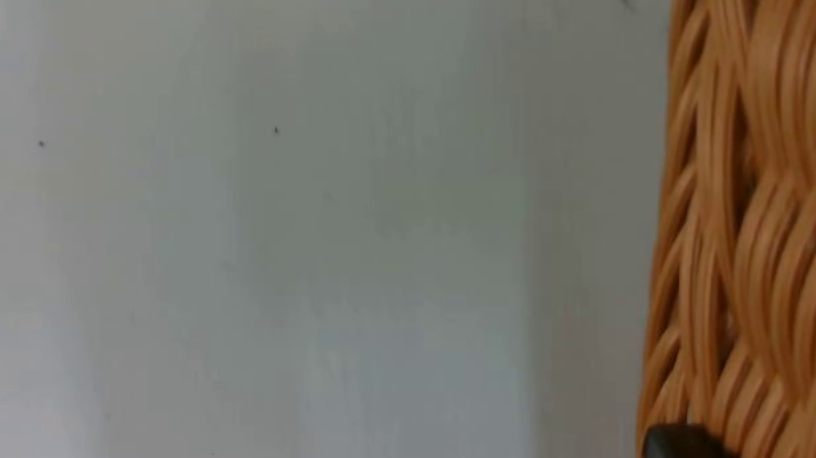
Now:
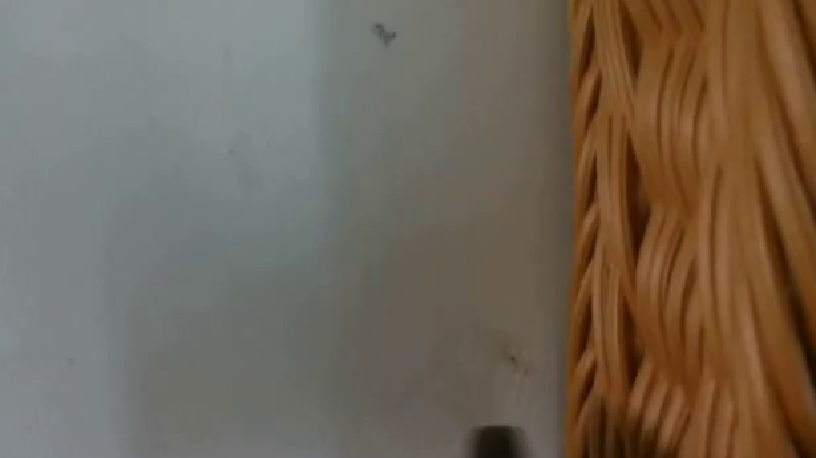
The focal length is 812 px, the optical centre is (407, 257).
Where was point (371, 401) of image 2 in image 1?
[546, 25]
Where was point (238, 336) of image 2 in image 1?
out of view
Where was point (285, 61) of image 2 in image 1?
out of view
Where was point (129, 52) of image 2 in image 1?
out of view
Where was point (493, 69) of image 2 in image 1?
out of view
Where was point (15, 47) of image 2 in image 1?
out of view
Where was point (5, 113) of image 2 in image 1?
out of view
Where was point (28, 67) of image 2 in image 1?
out of view
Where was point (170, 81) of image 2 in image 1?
out of view
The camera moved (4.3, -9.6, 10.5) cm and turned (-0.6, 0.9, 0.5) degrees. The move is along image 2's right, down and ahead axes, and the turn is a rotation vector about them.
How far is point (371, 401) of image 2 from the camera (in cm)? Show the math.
Match in image 1: (546, 25)
Lens distortion: small
Corrected for the turn = (546, 25) rotated by (0.6, -0.9, -0.5) degrees = (531, 15)
Parallax in y = 15 - 401 = -386 px
Pixels from centre = 15 - 257 = -242 px
Depth = (focal length · move down - pixels from centre · move ahead) / parallax = (812 · (-9.6) - (-242) · 10.5) / (-386) = (-7795.2 - (-2541)) / (-386) = -5254.2 / (-386) = 13.6 cm
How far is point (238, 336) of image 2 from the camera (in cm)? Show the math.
Match in image 1: out of view, so can't triangulate
Depth ≈ 12.6 cm
